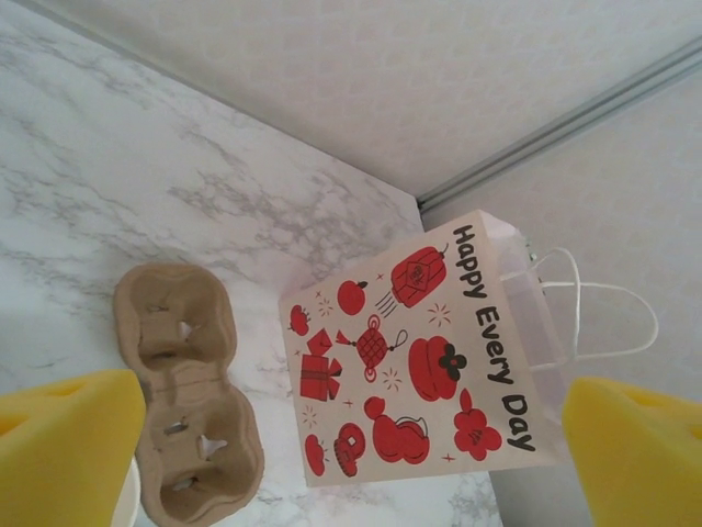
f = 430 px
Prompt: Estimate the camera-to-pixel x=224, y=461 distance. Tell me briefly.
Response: Approximately 0.377 meters.

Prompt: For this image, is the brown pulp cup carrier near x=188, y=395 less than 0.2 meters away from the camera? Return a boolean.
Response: false

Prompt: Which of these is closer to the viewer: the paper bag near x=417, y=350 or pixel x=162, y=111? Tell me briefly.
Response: Should be the paper bag near x=417, y=350.

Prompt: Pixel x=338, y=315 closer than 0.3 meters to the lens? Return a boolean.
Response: false

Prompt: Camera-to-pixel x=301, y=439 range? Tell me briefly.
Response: It's 0.470 meters away.

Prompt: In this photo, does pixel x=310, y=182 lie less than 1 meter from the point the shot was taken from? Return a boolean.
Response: true

